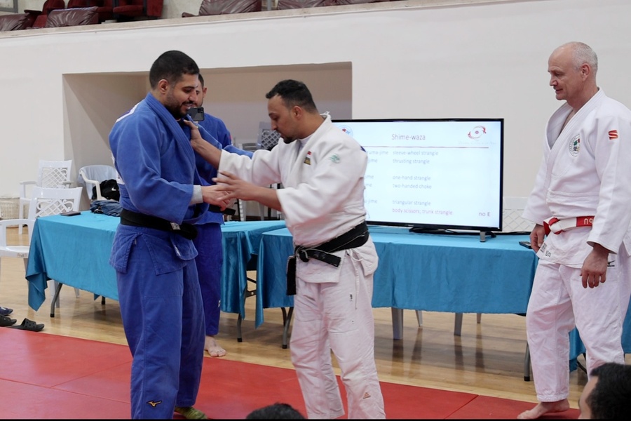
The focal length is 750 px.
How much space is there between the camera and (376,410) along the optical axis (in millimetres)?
2742

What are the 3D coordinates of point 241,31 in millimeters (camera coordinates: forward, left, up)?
(8547, 846, 2049)

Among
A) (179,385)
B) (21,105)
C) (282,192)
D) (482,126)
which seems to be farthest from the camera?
(21,105)

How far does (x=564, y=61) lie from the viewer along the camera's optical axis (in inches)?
114

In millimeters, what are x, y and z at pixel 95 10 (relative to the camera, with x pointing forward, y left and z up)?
(10547, 3103, 2826)

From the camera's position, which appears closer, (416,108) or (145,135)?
(145,135)

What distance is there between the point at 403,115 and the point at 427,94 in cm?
32

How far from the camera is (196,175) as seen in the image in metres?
3.15

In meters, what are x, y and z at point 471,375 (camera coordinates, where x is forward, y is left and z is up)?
(4.01, -0.84, -0.88)

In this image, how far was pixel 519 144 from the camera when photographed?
6.92 m

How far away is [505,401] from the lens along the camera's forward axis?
354cm

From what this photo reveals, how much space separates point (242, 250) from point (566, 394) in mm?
2078

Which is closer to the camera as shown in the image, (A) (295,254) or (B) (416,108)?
(A) (295,254)

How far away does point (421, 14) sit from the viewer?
24.0 feet

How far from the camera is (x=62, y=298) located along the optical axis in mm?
5992

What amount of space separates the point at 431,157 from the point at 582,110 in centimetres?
155

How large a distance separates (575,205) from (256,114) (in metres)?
8.23

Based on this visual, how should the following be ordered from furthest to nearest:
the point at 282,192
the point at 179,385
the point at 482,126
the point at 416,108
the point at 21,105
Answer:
1. the point at 21,105
2. the point at 416,108
3. the point at 482,126
4. the point at 179,385
5. the point at 282,192

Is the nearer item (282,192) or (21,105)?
(282,192)

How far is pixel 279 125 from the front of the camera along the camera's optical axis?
8.84 feet

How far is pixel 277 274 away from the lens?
4.39 meters

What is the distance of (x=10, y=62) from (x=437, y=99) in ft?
21.8

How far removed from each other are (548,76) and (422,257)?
10.8ft
